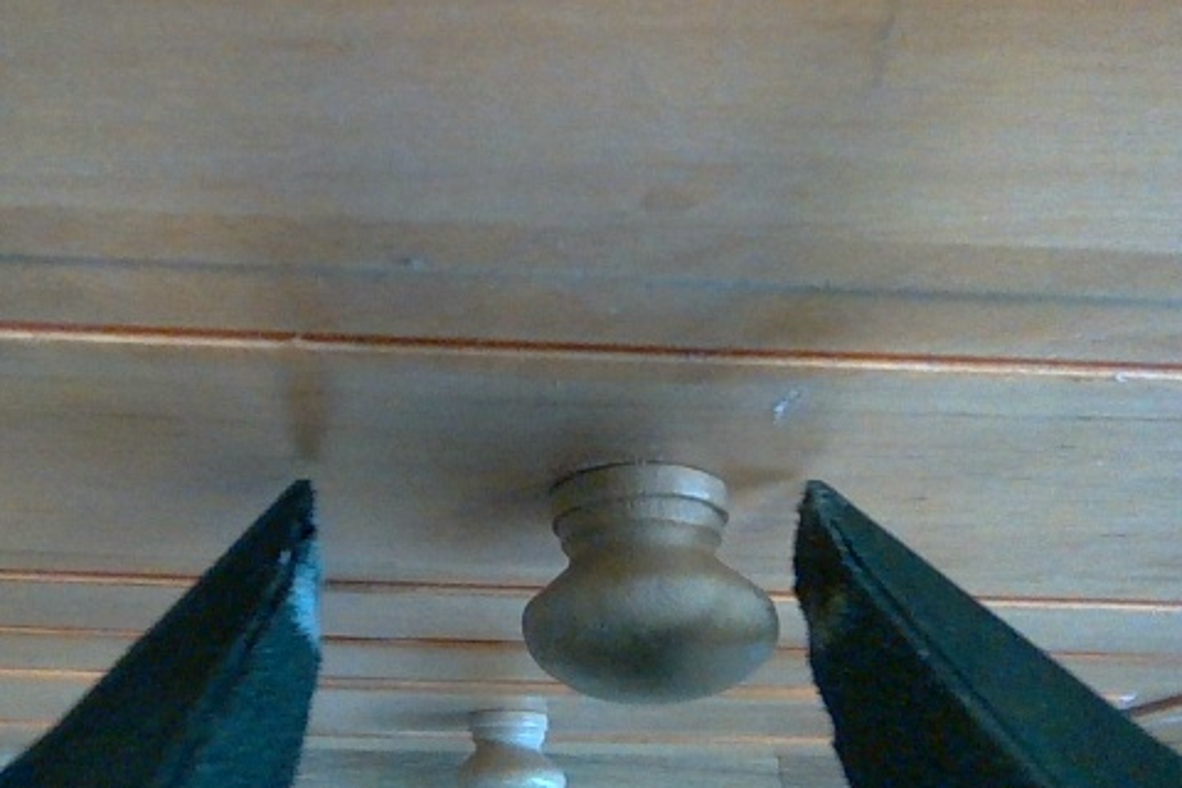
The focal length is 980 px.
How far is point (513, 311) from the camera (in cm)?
7.4
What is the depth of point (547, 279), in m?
0.07
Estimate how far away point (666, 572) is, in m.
0.09
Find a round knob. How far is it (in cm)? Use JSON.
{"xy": [648, 582], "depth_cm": 9.2}
